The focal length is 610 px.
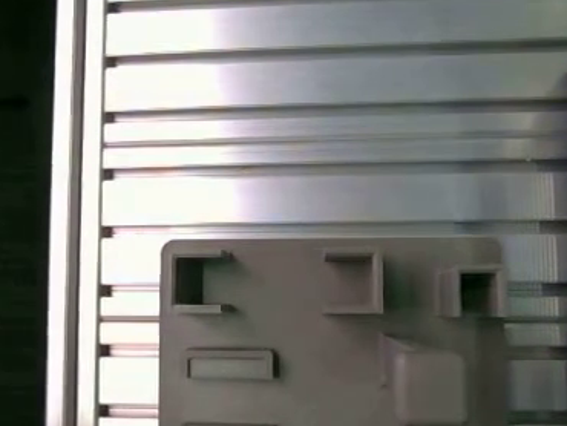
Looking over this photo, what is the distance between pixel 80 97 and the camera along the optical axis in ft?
1.427

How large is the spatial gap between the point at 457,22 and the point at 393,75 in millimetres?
56

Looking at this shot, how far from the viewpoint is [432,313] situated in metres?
0.388

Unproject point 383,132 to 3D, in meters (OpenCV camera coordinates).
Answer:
(0.066, -0.053, 0.409)

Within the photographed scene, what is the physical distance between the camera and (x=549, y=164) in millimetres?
398

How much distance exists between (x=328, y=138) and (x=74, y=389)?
239mm

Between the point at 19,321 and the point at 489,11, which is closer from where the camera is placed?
the point at 489,11

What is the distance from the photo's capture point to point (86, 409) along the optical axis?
1.265 ft

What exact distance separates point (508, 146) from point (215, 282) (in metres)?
0.209

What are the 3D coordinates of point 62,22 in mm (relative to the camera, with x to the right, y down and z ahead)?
(-161, -139, 442)

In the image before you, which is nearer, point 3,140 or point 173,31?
point 173,31

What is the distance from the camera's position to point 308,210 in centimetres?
40.9

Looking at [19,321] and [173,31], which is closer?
[173,31]

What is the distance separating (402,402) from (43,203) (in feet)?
4.061

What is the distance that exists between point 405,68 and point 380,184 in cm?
8.1

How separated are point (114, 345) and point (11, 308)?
1.039 m

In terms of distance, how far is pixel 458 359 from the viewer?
251mm

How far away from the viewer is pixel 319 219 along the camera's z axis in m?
0.408

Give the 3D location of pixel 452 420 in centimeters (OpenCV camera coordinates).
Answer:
(6.9, 8.4, 24.5)

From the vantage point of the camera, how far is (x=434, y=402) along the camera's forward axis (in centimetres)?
24.6

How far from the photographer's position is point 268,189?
0.412 meters
